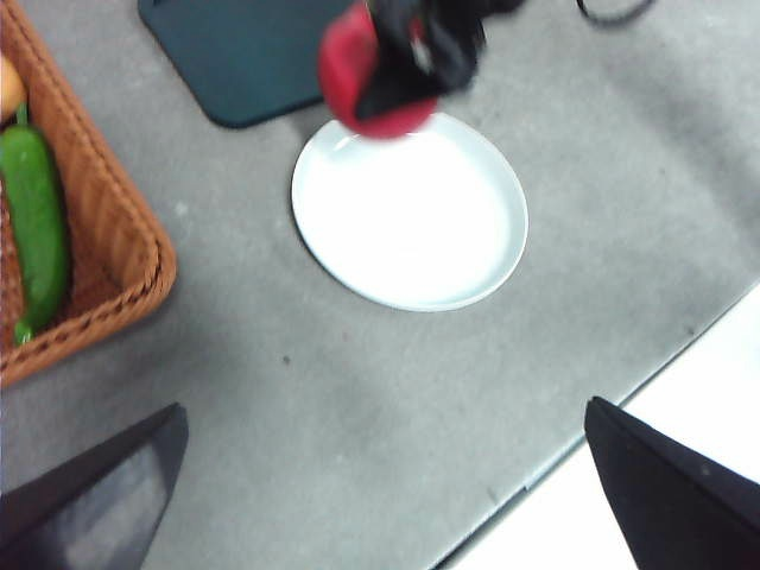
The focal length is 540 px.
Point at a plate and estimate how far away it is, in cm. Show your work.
Location: (416, 227)
Edges: (296, 223), (527, 205)
Apparent span = √((527 - 296)² + (223 - 205)²) = 232 px
Actual span ≈ 18.6 cm
Depth = focal length · actual span / apparent span = 540 · 18.6 / 232 = 43.3 cm
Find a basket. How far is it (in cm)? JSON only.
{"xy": [113, 227], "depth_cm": 32.6}
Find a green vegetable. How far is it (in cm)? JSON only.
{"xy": [36, 227], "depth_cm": 32.7}
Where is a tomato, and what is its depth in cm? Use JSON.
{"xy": [350, 77], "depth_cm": 31.1}
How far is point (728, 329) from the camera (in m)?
0.45
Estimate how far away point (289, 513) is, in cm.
32.1
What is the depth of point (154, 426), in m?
0.11
